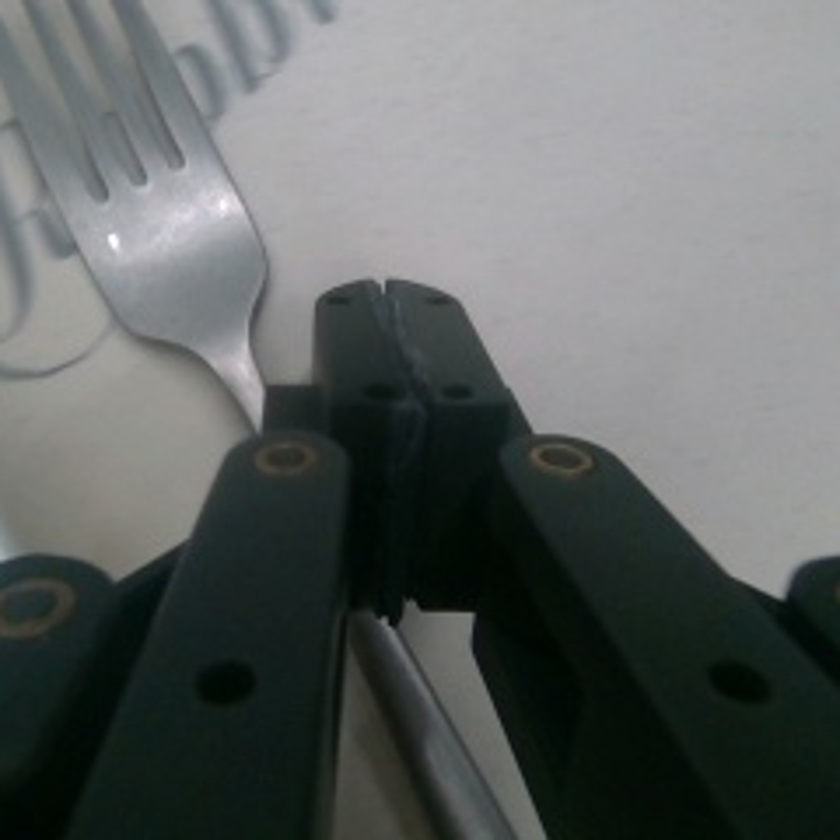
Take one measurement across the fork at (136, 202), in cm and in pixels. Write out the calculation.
True size ≈ 2.4 cm
Opposite edges: (73, 233), (220, 161)
Size in pixels = √((220 - 73)² + (233 - 161)²) = 164 px
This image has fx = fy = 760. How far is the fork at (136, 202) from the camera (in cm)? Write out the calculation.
Depth = focal length × true size / size in pixels = 760 × 2.4 / 164 = 11.1 cm
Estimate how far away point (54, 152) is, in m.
0.109
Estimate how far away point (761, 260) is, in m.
0.119
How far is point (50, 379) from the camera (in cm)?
10.7
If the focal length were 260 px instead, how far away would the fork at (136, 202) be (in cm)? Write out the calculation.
Depth = focal length × true size / size in pixels = 260 × 2.4 / 164 = 3.8 cm
